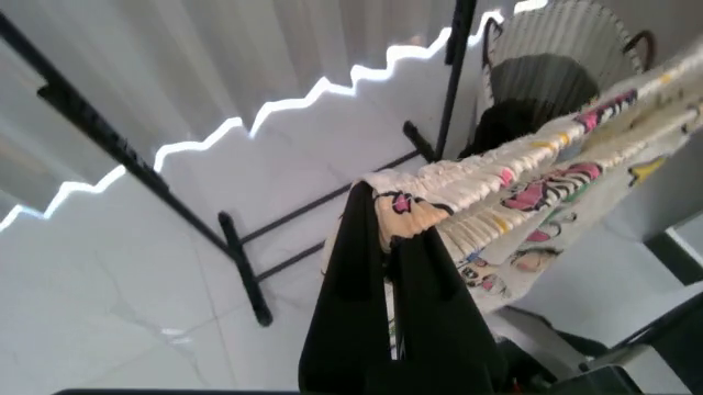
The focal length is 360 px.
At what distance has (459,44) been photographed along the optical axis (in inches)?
31.30

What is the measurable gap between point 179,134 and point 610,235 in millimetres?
1472

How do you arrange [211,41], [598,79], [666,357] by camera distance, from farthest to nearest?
[211,41] → [598,79] → [666,357]

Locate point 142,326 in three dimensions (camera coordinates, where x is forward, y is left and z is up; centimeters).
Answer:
(103.8, 60.6, -37.6)

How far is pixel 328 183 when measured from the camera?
4.049ft

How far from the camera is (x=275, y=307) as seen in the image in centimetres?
103.7

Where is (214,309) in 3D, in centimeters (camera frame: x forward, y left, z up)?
(104.6, 39.4, -32.8)

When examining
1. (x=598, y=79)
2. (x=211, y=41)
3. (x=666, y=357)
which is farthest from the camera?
(x=211, y=41)

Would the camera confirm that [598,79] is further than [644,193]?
No

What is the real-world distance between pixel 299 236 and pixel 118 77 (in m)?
0.73

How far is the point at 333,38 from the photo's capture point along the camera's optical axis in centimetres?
127.3

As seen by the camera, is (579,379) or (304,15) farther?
(304,15)

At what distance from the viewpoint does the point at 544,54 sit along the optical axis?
1041 millimetres

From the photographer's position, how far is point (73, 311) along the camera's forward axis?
1072 millimetres

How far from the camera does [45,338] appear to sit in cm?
103.7

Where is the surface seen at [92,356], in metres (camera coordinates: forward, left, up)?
(1.006, 0.729, -0.450)

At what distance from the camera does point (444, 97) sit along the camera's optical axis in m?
1.38

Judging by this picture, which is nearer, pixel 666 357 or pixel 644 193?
pixel 666 357

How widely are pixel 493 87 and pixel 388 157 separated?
1.325ft

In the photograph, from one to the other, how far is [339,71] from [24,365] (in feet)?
4.49

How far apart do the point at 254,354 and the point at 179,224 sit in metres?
0.51

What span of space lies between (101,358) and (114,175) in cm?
62.4

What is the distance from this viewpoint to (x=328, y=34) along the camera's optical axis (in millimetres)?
1260
